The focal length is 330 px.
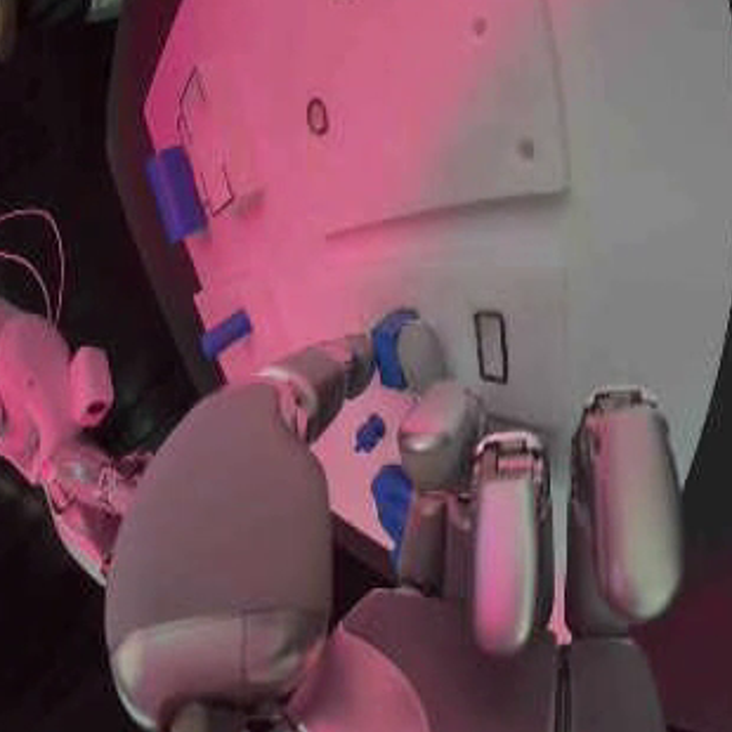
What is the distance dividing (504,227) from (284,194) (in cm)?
10.6

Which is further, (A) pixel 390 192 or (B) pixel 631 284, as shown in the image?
(A) pixel 390 192

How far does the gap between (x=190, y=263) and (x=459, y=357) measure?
0.889 ft

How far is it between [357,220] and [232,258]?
12.2cm

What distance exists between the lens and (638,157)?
58mm

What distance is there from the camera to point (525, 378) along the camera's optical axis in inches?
4.12

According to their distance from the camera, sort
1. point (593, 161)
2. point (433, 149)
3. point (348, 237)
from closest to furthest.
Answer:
point (593, 161) < point (433, 149) < point (348, 237)

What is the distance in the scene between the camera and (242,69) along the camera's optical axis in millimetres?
131

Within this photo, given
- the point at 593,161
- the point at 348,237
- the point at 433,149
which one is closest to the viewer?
the point at 593,161

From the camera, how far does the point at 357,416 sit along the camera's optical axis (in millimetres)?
192

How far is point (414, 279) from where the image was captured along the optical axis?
120mm

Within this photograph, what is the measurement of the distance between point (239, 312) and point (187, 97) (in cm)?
11.7

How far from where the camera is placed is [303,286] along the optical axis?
0.548ft

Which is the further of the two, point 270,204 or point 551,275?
point 270,204

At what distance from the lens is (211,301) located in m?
0.259

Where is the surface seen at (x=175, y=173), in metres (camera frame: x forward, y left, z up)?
(0.195, 0.135, 0.112)

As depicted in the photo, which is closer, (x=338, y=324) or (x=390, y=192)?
(x=390, y=192)

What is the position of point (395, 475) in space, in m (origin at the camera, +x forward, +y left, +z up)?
(0.182, -0.017, -0.051)

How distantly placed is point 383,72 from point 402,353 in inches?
3.17

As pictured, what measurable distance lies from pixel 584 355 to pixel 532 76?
68 millimetres

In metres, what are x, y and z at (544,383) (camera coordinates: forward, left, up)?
(0.100, -0.061, -0.004)

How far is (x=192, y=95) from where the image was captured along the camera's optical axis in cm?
14.4

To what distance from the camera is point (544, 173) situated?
0.248 ft
